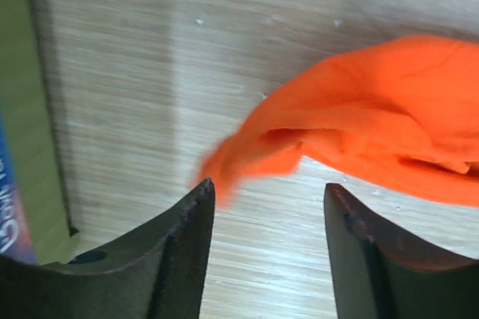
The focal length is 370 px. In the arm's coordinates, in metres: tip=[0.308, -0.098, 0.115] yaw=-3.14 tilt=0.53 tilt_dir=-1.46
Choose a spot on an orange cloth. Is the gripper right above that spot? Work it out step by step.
Orange cloth: pixel (442, 120)
Going straight down, the gripper lands at: (280, 141)
Offset right in the picture: about 0.092 m
Offset up in the picture: about 0.011 m
Picture right, in the arm's axes = (cos(yaw), sin(yaw)) = (cos(-3.14), sin(-3.14)) = (-1.000, -0.002)
Picture up, in the arm's axes = (-sin(yaw), cos(yaw)) = (0.002, -1.000)
Move = offset right * picture right + offset up * picture up = 0.092 * (-1.000, -0.002) + 0.011 * (0.002, -1.000) = (-0.092, -0.011) m
Goal = tip + move = (0.308, -0.098) + (-0.092, -0.011) = (0.216, -0.109) m
Length of the move = sqrt((-0.092)^2 + (-0.011)^2) = 0.093 m
Lined up (within 0.02 m)? 0.093 >= 0.02, so no
